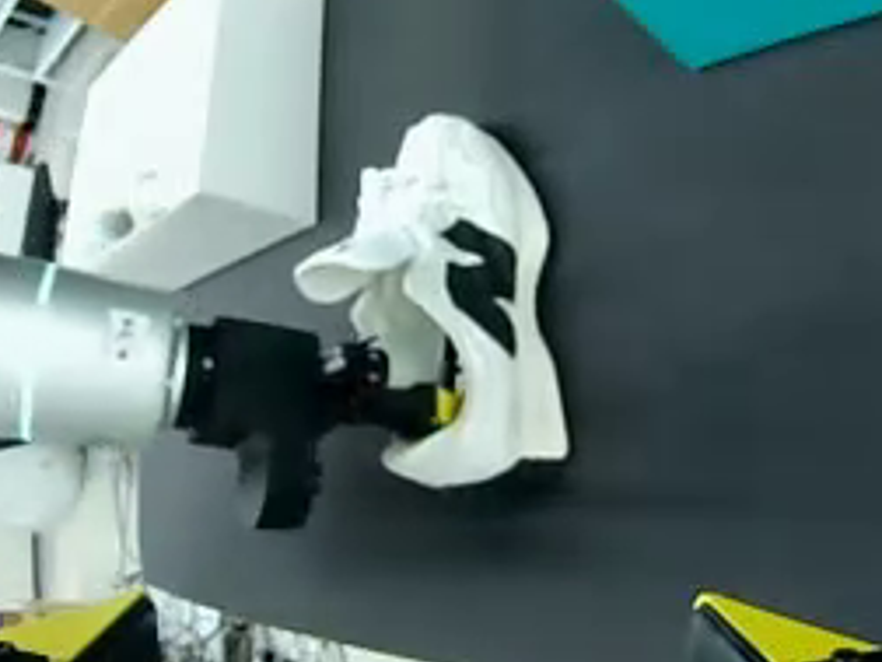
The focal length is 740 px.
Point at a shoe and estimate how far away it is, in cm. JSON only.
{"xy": [442, 257], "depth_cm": 46.9}
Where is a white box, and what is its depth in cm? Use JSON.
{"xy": [194, 166], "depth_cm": 64.1}
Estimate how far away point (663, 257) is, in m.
0.469
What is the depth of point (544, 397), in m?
0.496
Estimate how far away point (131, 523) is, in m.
2.718
